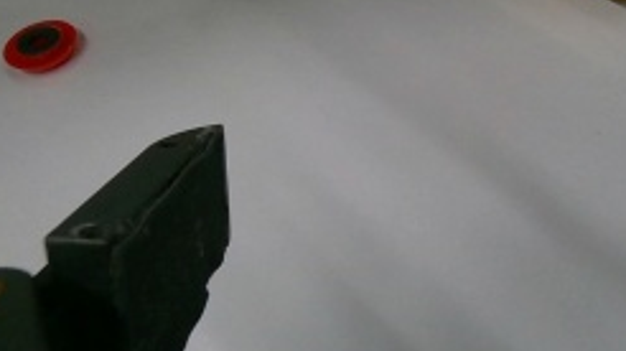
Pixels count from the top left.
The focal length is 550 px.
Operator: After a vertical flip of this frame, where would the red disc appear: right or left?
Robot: left
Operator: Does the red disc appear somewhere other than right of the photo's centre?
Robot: yes
